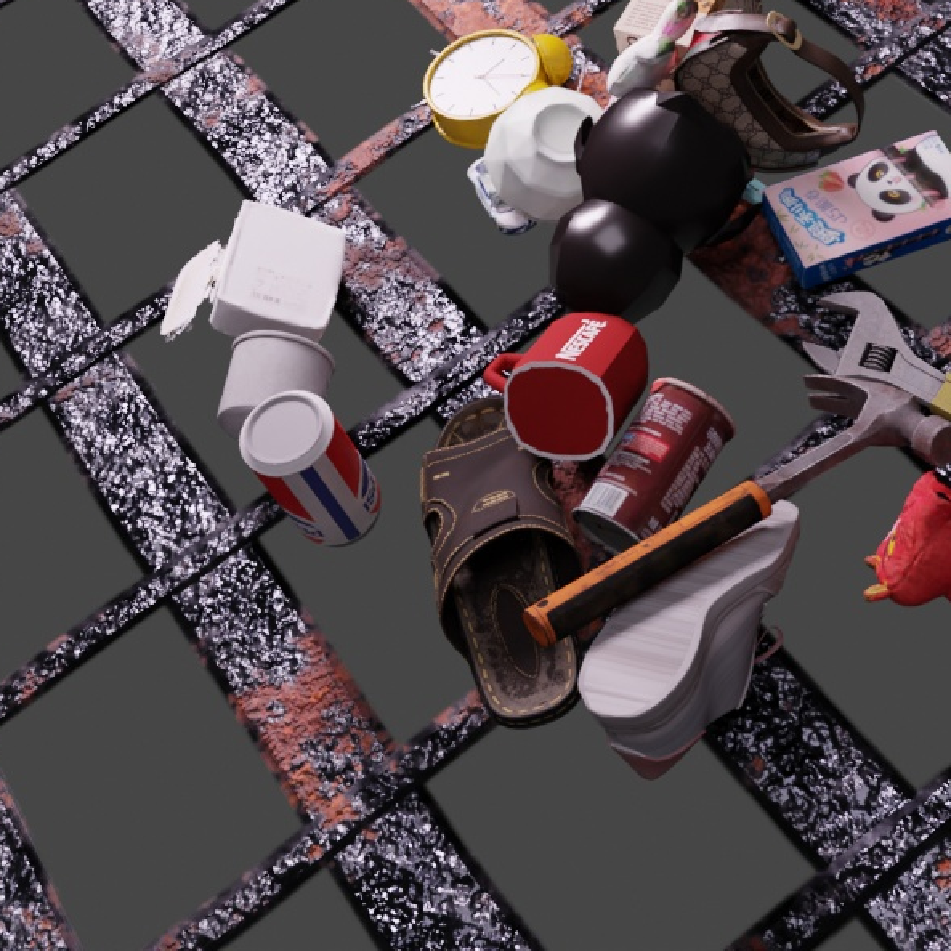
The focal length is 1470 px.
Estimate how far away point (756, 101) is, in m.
1.145
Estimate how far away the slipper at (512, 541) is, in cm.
106.2
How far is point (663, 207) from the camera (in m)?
1.076
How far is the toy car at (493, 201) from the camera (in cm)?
127.1
